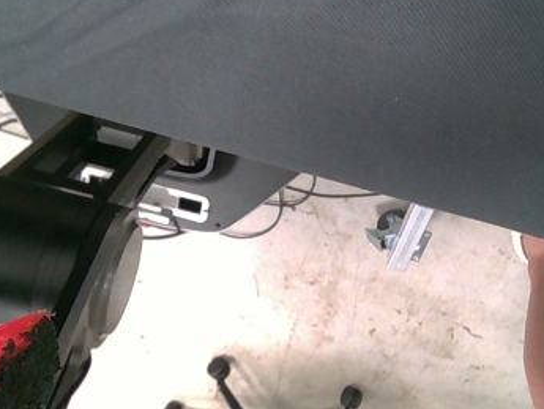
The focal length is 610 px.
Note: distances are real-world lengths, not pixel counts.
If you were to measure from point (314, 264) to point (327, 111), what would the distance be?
55.94 inches

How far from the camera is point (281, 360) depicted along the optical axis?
1901mm

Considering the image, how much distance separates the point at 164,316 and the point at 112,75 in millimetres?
1708

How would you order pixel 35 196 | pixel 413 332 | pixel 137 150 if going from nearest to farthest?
pixel 35 196 → pixel 137 150 → pixel 413 332

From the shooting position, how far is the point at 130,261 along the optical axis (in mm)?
563

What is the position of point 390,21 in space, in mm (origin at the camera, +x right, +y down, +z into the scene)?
(33, -52, 170)

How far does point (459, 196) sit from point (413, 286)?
143.6 cm

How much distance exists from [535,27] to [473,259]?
4.635 feet

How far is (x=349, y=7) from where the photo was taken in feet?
0.555

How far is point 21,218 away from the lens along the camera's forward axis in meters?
0.494

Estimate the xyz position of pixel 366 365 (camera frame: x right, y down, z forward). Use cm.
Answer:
(28.9, 48.8, 184.8)

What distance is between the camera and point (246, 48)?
0.183 meters

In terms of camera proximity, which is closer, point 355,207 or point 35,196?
point 35,196

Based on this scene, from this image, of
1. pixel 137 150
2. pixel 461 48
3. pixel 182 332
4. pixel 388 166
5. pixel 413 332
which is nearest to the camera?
pixel 461 48

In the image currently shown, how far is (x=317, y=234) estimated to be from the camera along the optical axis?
1526 mm

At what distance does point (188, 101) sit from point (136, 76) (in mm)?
18

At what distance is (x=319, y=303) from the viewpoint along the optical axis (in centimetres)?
170.0

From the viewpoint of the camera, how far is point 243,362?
1930 millimetres

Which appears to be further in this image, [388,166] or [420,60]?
[388,166]

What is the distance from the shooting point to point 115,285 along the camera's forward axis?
1.744ft

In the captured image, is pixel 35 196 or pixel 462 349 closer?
pixel 35 196

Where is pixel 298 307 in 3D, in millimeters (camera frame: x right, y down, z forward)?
(77, 288, 1720)

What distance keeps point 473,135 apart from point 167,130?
0.330 feet
